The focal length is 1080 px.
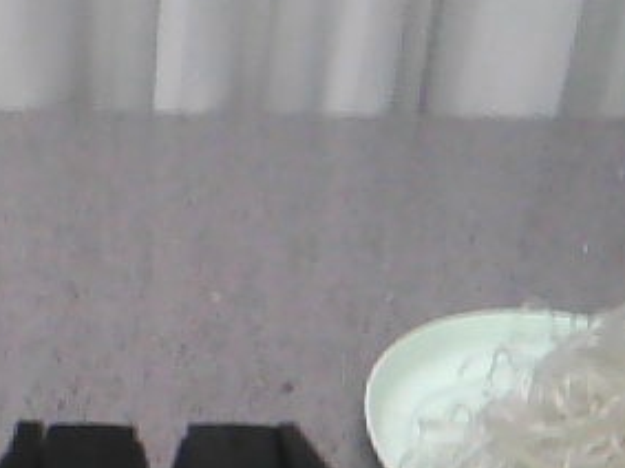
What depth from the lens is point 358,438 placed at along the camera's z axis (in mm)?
484

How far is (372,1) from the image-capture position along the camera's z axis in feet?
2.568

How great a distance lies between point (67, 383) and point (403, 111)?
0.429m

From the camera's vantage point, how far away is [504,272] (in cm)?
62.8

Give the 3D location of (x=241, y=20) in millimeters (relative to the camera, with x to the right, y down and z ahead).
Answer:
(-51, -155, 789)

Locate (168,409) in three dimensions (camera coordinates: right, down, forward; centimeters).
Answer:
(-6.5, 8.0, 48.7)

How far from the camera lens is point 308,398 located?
0.506 meters

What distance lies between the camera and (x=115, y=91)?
801 mm

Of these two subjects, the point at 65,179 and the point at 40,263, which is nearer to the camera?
the point at 40,263

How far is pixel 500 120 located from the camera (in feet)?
2.738

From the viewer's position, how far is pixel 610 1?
0.829m

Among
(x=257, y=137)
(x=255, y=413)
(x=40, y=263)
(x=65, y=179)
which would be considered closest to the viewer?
(x=255, y=413)

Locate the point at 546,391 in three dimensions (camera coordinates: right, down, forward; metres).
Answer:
(0.087, 0.060, 0.426)

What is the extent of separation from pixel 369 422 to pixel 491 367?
9.8cm

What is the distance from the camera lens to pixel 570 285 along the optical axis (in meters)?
0.622

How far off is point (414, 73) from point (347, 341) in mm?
350

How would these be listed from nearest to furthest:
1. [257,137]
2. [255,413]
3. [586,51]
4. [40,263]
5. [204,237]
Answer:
[255,413] → [40,263] → [204,237] → [257,137] → [586,51]

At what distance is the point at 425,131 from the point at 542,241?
0.167 metres

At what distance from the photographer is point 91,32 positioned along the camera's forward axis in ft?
2.562

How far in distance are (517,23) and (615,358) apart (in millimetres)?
437

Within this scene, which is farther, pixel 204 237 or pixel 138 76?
pixel 138 76

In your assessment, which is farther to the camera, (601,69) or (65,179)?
(601,69)

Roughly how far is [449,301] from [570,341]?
152mm
